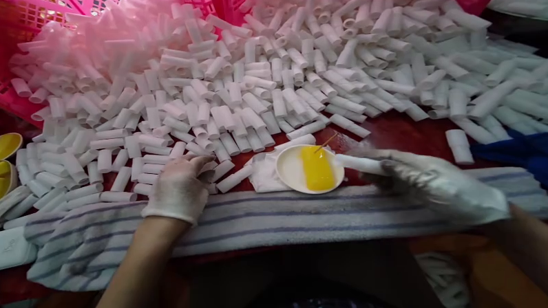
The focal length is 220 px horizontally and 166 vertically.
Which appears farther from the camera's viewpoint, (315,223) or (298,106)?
(298,106)

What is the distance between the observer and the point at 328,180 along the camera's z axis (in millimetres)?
355

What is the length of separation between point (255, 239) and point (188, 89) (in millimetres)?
349

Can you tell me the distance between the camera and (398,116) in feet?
1.460

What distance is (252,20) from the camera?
0.407m

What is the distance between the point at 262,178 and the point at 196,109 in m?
0.205

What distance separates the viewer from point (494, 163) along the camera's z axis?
0.400 meters

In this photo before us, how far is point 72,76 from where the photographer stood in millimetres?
336

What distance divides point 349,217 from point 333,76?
1.024ft

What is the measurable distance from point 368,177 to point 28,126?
75.4 centimetres

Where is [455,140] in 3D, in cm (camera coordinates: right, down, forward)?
(27.8, -3.5, 40.9)

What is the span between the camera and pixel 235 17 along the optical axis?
0.406m

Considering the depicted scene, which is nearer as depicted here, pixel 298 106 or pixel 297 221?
pixel 297 221

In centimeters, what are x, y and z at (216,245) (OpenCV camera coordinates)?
(-8.3, 16.2, 32.6)

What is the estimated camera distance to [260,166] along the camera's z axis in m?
0.387

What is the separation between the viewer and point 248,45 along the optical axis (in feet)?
1.307

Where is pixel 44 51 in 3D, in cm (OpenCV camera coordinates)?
(-44.9, -26.1, 29.9)

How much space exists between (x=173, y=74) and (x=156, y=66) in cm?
3.9

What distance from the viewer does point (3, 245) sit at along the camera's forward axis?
0.300m

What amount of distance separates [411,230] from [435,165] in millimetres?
130
